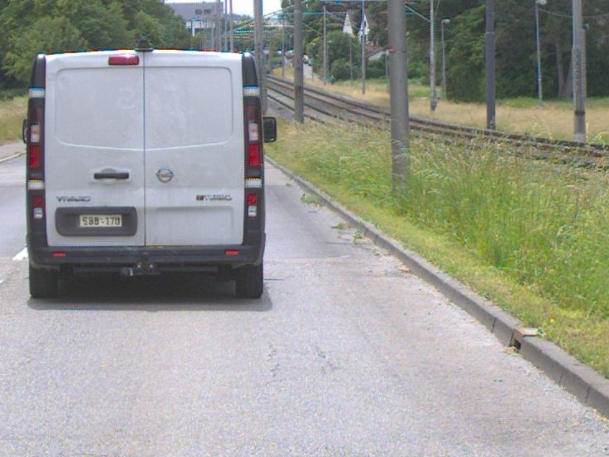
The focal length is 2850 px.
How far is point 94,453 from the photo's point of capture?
12.2 meters

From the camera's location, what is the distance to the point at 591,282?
20.1 metres

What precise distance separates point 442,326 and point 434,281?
5221mm

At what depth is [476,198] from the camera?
90.6 ft

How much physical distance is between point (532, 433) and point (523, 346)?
4.72m

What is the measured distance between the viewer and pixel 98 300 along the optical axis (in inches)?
845

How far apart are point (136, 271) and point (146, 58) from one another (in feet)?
5.13

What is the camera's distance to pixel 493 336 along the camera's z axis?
18.9 meters

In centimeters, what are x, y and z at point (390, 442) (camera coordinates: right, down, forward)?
(38, 95, 1285)

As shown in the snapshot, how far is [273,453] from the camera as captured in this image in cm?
1242

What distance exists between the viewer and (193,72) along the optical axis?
21.0 m

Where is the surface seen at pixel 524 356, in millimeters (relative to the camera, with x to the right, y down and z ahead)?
(1336, 774, 17368)

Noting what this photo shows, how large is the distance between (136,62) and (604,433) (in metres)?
8.46

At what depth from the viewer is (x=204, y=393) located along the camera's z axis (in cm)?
1473

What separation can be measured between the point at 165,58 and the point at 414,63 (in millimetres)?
14993

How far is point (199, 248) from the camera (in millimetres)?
20999

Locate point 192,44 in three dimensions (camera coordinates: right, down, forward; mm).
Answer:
(-836, -1366, 21253)
